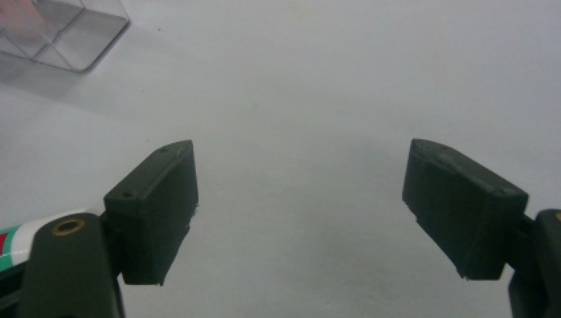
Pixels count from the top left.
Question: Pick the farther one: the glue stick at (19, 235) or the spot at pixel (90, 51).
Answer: The spot at pixel (90, 51).

